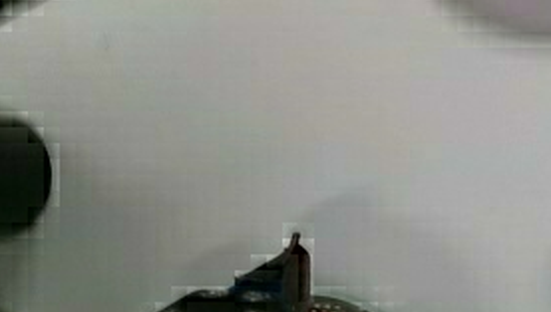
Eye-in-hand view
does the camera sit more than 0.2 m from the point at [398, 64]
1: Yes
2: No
1
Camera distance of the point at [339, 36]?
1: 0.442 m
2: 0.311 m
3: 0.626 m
1
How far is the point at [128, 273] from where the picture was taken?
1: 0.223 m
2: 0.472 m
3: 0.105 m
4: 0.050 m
2
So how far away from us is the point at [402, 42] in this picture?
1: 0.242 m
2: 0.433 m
2
